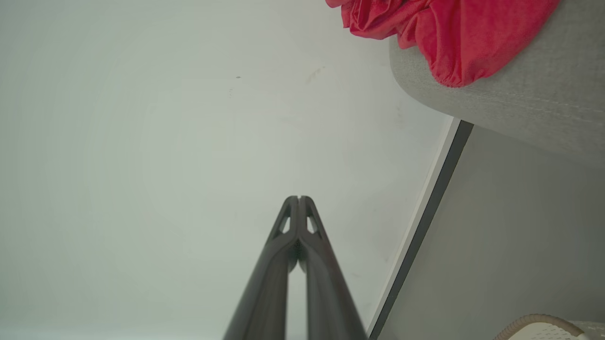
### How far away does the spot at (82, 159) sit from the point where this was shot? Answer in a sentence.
The camera sees the spot at (82, 159) at a depth of 559 mm.

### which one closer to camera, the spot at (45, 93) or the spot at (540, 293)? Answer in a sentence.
In the depth comparison of the spot at (45, 93) and the spot at (540, 293), the closer one is the spot at (540, 293).

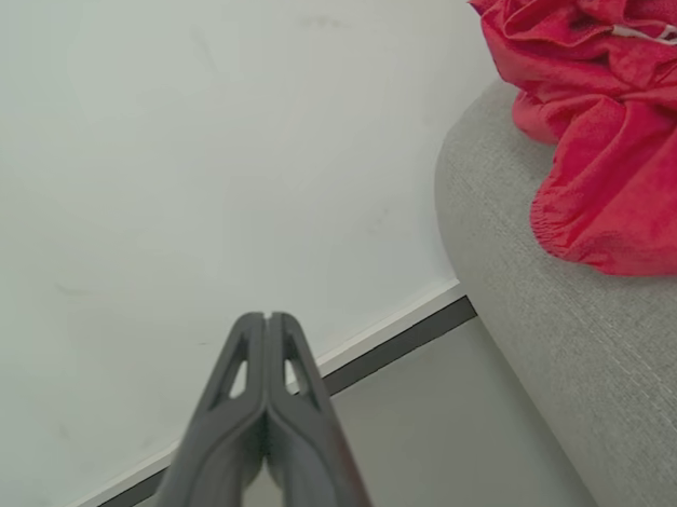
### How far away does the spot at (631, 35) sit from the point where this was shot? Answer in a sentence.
The camera sees the spot at (631, 35) at a depth of 246 mm.

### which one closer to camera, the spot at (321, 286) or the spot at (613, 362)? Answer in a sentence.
In the depth comparison of the spot at (321, 286) and the spot at (613, 362), the closer one is the spot at (613, 362).

